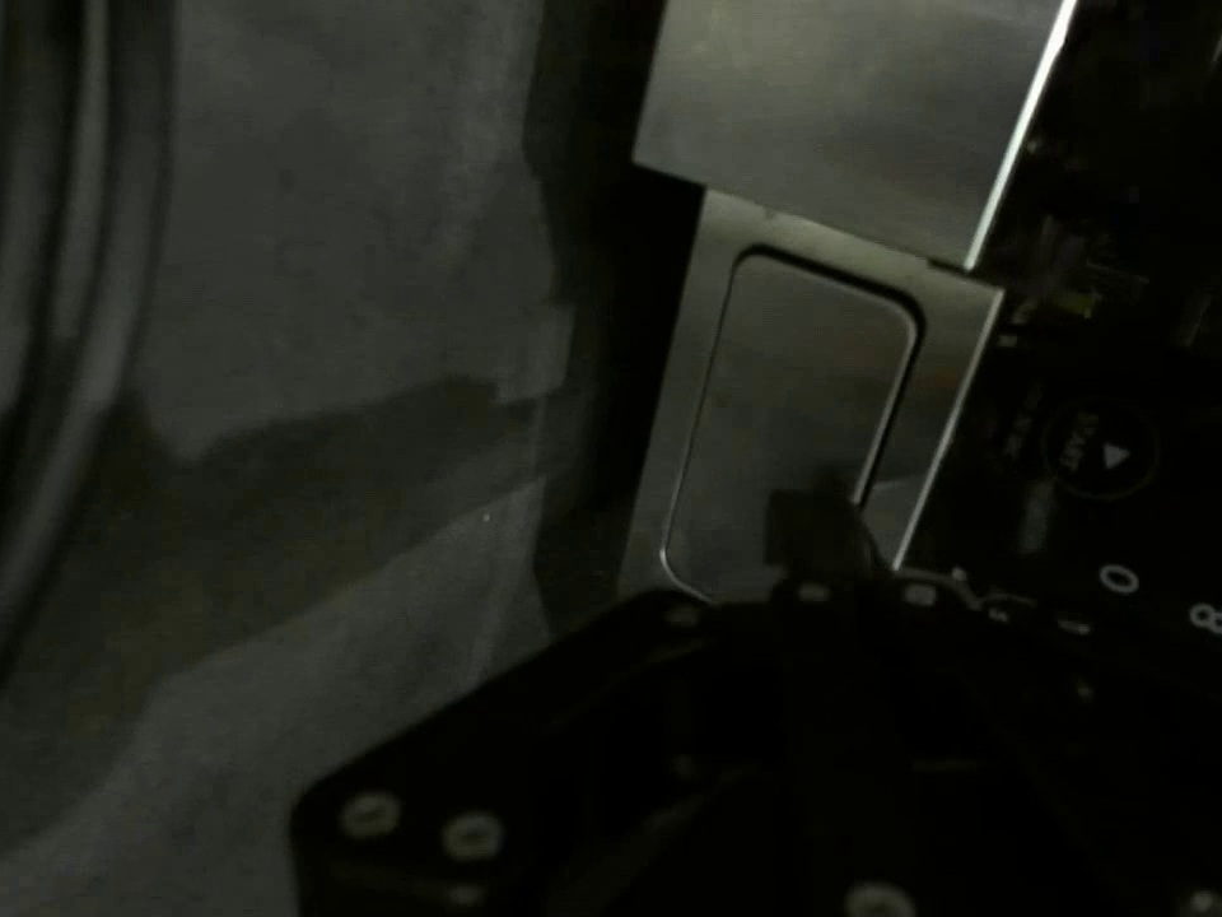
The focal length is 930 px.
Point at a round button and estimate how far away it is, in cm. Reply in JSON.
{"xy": [1100, 443], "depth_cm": 13.5}
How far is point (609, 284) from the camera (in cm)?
17.4
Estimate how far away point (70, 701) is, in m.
0.12
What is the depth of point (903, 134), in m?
0.12
